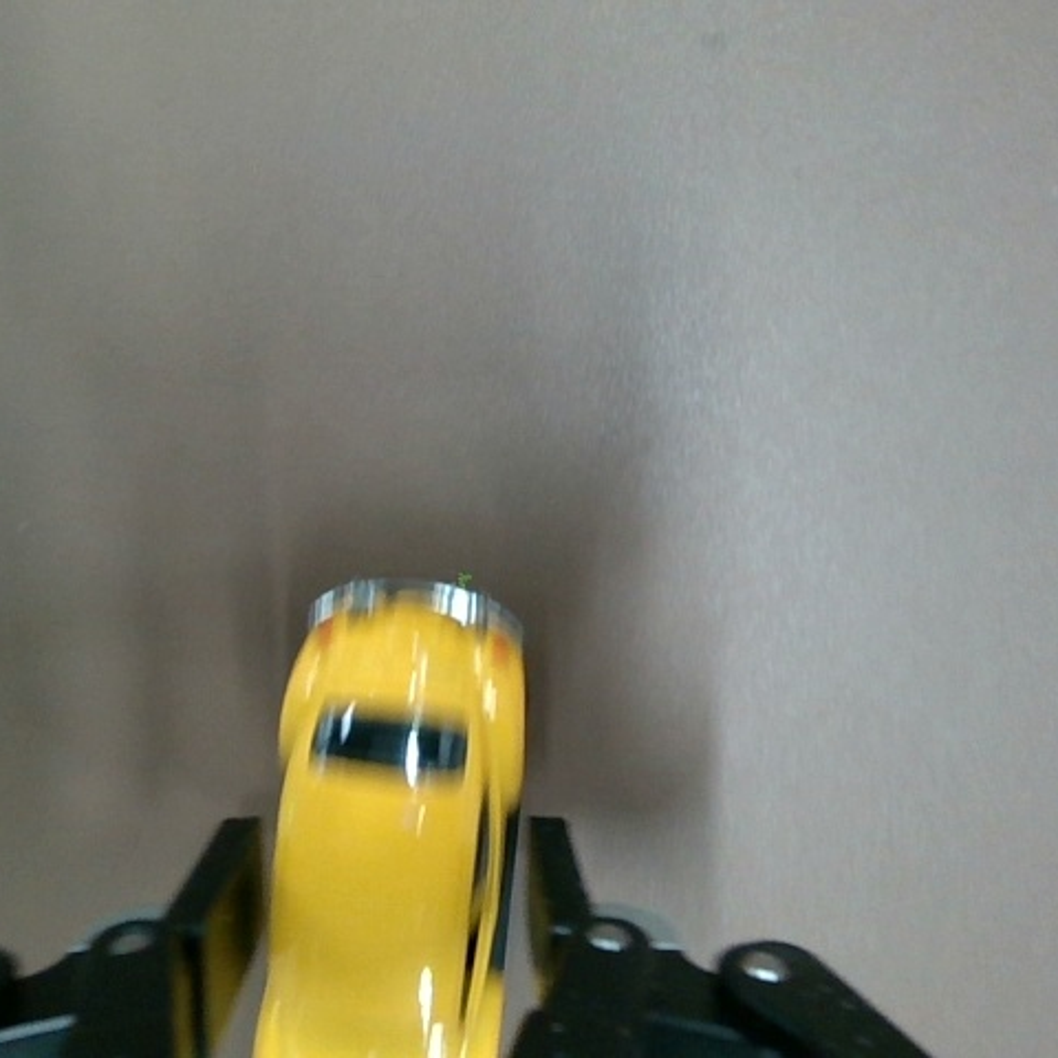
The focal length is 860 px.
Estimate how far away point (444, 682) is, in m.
0.133
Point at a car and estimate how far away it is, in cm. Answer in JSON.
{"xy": [402, 732], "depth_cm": 12.9}
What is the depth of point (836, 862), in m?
0.166
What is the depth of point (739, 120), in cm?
15.7
